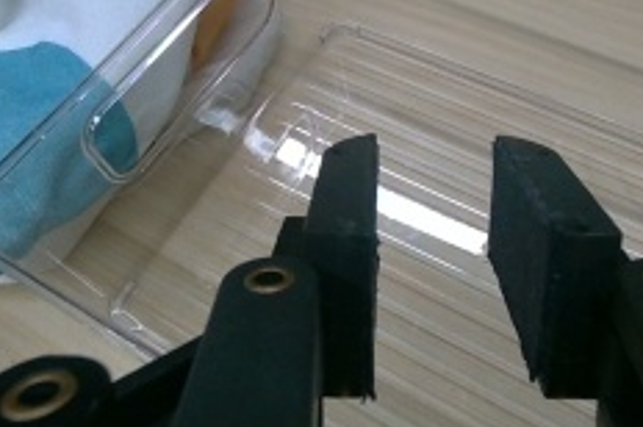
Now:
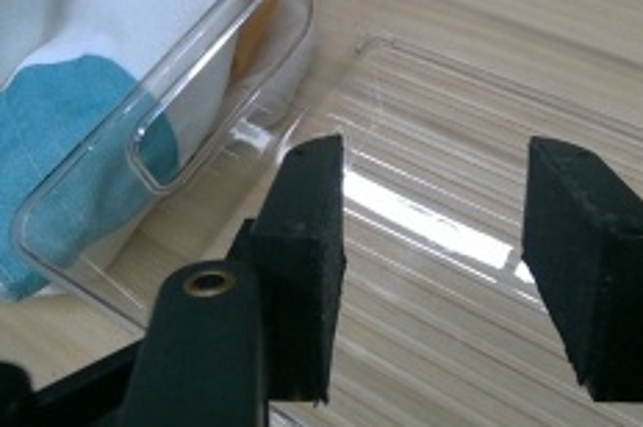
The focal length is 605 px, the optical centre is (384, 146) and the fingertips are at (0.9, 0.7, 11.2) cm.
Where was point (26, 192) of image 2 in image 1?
out of view
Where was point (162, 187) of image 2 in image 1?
[119, 175]
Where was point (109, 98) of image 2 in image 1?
[64, 86]
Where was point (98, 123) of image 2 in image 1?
[51, 111]
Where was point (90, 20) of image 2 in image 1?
[46, 7]
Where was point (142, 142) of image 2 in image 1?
[98, 131]
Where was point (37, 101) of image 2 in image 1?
out of view
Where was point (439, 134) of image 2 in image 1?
[402, 123]
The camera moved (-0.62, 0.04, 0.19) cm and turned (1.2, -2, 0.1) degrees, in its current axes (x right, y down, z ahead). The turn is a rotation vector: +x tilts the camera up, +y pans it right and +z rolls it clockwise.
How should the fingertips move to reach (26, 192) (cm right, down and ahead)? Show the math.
Match in image 1: out of view, so can't triangulate
Depth ~ 15.8 cm
Right of the camera = (x - centre x) * depth / focal length = (26 - 384) * 15.8 / 605 = -9.3 cm
Down from the camera = (y - centre y) * depth / focal length = (192 - 146) * 15.8 / 605 = 1.2 cm
From the fingertips = (right, down, depth) - fingertips = (-9.3, 1.2, 15.8) - (0.9, 0.7, 11.2) = (-10.2, 0.5, 4.6) cm
Between the fingers? no
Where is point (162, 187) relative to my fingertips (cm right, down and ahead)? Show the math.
Match in image 1: (119, 175)
Lens distortion: small
With the camera's turn undone = (119, 175) rotated by (-1.2, 2, -0.1) degrees = (144, 188)
Parallax in x = 144 - 162 = -18 px
Pixels from centre = 144 - 384 = -240 px
Depth = (focal length * move right - pixels from centre * move ahead) / parallax = (605 * (-0.62) - (-240) * 0.19) / (-18) = (-375.1 - (-45.6)) / (-18) = -329.5 / (-18) = 18.3 cm
Right of the camera = (x - centre x) * depth / focal length = (162 - 384) * 18.3 / 605 = -6.7 cm
Down from the camera = (y - centre y) * depth / focal length = (187 - 146) * 18.3 / 605 = 1.2 cm
From the fingertips = (right, down, depth) - fingertips = (-6.7, 1.2, 18.3) - (0.9, 0.7, 11.2) = (-7.6, 0.5, 7.1) cm
Between the fingers? no
